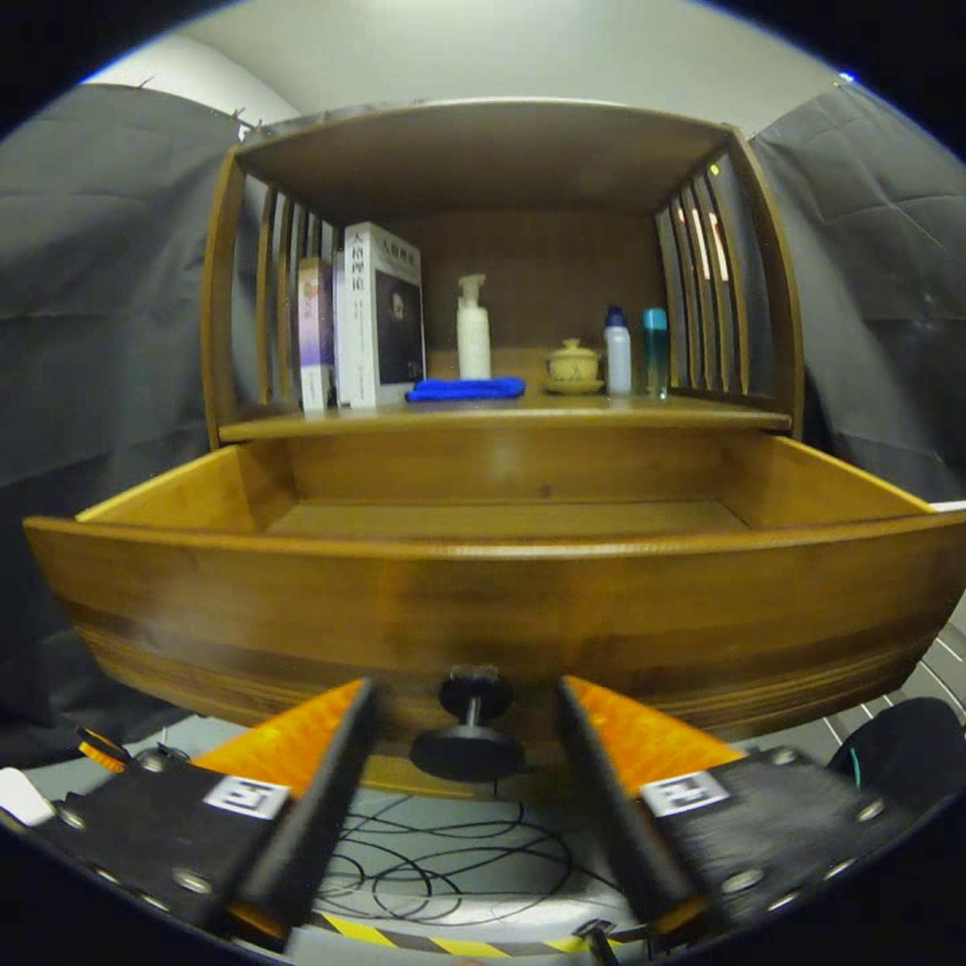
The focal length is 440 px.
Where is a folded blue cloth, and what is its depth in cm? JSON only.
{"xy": [467, 388], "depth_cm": 53.5}
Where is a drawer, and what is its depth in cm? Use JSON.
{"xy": [505, 604], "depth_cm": 13.5}
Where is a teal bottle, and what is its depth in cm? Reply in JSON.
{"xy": [655, 352], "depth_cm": 54.2}
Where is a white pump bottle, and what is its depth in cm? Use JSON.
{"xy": [472, 329], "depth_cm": 54.6}
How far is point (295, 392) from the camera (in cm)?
52.1
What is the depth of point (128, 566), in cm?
15.6
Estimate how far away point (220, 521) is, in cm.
33.8
